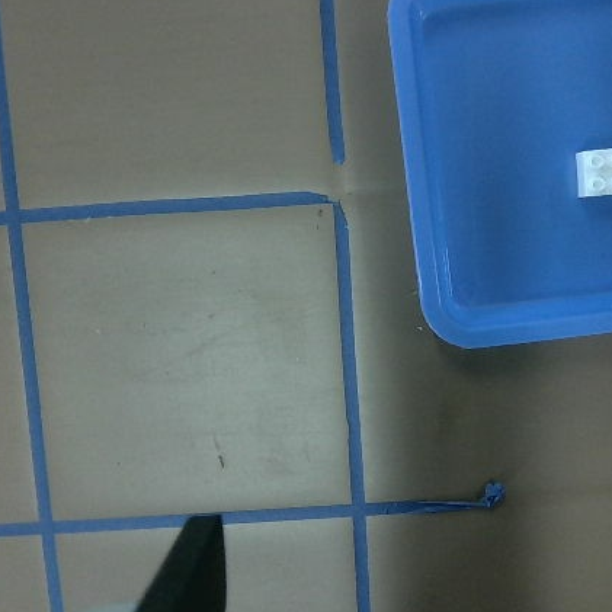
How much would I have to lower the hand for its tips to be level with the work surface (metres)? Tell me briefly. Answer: The drop is 0.345 m.
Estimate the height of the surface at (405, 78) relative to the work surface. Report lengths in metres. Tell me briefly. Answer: It's 0.032 m up.
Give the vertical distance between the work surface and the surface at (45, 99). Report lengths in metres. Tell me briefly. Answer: Its height is 0.000 m.
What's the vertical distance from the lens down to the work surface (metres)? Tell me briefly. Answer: It's 0.500 m up.
